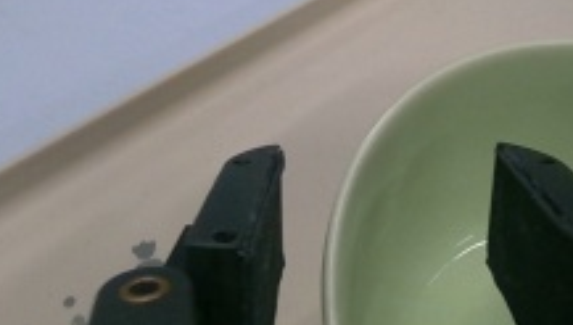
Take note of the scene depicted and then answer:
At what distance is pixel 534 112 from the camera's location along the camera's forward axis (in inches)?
5.34

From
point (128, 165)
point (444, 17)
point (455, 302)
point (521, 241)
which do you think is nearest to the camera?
point (521, 241)

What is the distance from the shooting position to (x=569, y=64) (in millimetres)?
128

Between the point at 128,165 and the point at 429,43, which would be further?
the point at 429,43

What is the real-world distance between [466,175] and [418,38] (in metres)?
0.087

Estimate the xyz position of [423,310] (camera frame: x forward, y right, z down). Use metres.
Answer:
(0.158, 0.039, 0.041)

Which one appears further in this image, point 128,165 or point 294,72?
point 294,72

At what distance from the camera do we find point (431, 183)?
0.143 m

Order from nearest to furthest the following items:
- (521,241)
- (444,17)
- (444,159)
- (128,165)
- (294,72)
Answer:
(521,241) → (444,159) → (128,165) → (294,72) → (444,17)

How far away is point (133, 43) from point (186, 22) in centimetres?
2.2

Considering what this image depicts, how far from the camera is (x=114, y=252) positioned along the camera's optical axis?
0.164 metres

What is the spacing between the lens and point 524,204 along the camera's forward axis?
8.5 centimetres

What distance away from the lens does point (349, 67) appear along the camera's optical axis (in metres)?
0.208

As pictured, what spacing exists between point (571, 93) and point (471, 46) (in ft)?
0.297

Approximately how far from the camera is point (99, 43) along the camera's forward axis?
211 mm

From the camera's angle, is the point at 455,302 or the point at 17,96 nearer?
the point at 455,302

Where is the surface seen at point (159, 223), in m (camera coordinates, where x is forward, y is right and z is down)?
(0.169, -0.036, 0.018)

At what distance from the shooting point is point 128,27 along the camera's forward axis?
0.710 ft

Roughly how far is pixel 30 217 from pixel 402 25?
0.483 feet

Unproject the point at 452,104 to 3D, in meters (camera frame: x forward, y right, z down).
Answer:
(0.126, 0.038, -0.013)

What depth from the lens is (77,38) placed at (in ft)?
0.696

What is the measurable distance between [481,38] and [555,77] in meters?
0.097

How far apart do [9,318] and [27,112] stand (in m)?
0.070
